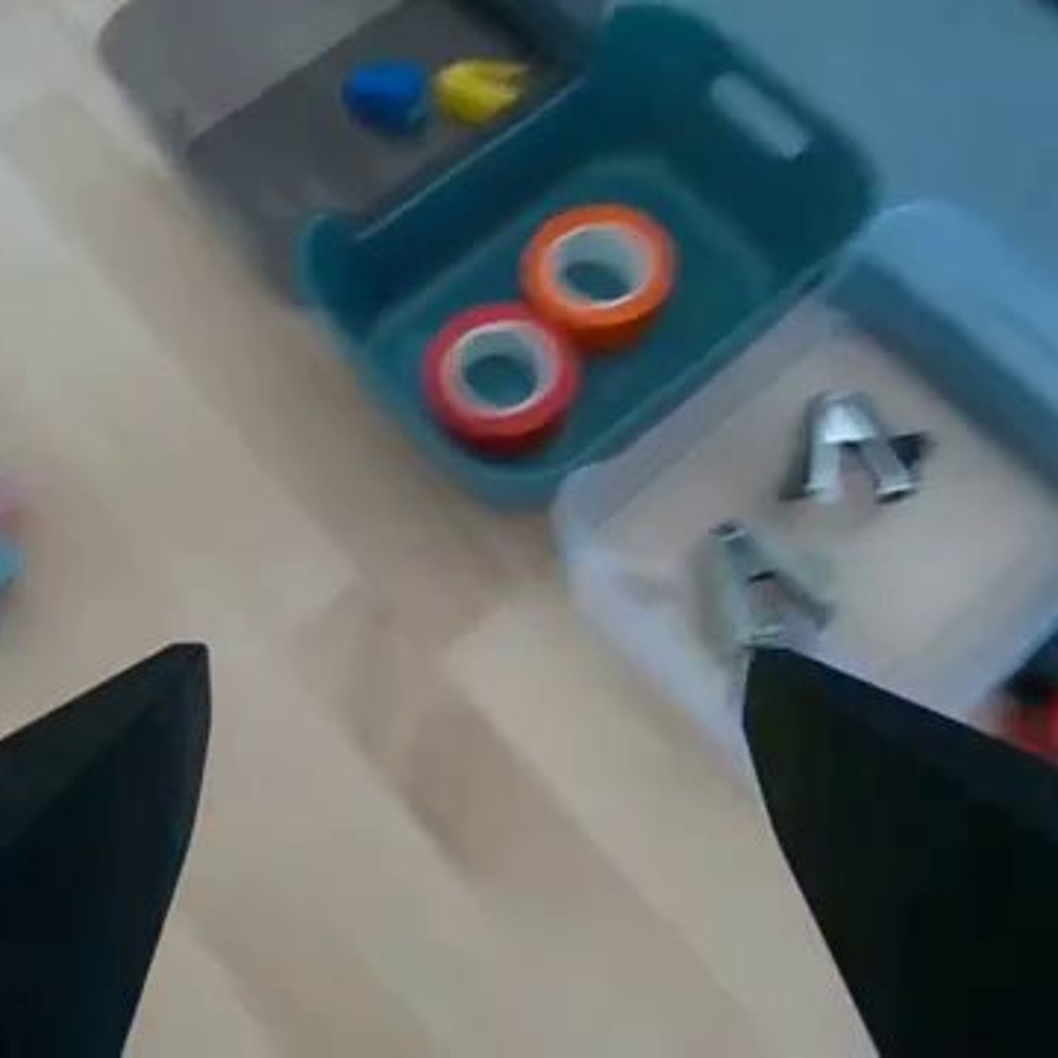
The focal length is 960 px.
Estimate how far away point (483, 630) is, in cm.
39.4
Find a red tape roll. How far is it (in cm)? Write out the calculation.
Pixel: (492, 333)
Edges: (435, 335), (560, 422)
Apparent span = √((560 - 435)² + (422 - 335)²) = 152 px
True span ≈ 6.6 cm
Distance from the camera = focal length · true span / apparent span = 960 · 6.6 / 152 = 41.7 cm
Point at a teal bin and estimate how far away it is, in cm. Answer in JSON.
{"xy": [674, 133], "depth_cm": 43.2}
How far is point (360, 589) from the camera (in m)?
0.40
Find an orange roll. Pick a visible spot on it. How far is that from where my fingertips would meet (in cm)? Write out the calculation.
Where the fingertips would meet: pixel (489, 688), depth ≈ 10.9 cm
Orange roll: pixel (601, 236), depth ≈ 42.0 cm
Ahead = object depth - fingertip depth = 42.0 - 10.9 = 31.1 cm
Right of the fingertips ≈ 7.9 cm
Down from the fingertips ≈ -14.6 cm
Total distance = √(ahead² + right² + down²) = √(31.1² + 7.9² + (-14.6)²) = 35.3 cm
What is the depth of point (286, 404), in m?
0.43
